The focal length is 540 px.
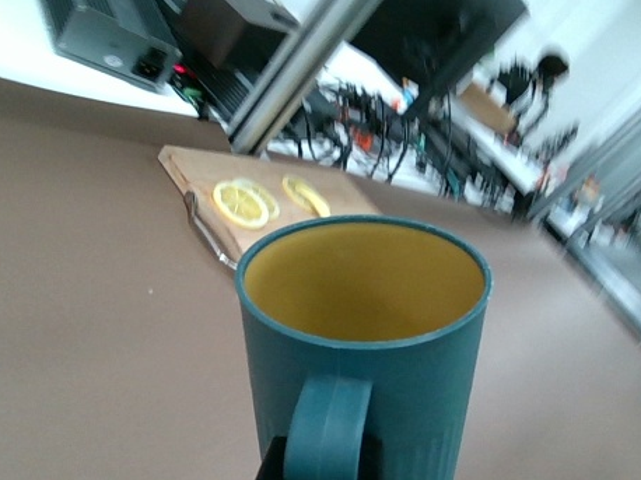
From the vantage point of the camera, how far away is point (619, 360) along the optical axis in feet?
3.596

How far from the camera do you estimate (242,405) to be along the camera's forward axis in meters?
0.373

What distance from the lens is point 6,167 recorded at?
0.403 m

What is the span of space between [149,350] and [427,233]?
24.5 centimetres

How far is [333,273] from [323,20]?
436 mm

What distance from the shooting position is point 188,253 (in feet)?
1.503

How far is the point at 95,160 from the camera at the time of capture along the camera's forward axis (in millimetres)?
473

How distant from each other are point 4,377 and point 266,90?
0.406 metres

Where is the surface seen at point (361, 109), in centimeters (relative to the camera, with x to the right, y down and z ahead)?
(7.9, -24.4, 102.6)

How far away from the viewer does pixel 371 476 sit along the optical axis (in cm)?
13.3

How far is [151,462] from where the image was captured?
0.302 m

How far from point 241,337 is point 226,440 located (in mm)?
94

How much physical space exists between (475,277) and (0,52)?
0.504 metres

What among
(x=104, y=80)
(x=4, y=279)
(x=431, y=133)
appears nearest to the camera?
(x=4, y=279)

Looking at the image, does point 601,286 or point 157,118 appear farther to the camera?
point 601,286

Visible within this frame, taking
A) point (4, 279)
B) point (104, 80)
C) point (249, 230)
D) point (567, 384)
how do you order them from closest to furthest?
point (4, 279), point (249, 230), point (104, 80), point (567, 384)

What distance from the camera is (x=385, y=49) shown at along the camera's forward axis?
103.3 centimetres

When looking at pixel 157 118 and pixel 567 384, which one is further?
pixel 567 384

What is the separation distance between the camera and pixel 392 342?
129 millimetres

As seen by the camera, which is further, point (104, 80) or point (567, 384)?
point (567, 384)

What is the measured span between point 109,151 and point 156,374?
0.767 feet

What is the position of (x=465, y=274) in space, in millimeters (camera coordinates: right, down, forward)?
(45, 11, 166)

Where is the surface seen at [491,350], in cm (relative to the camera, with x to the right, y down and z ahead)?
(22.8, 14.7, 70.2)
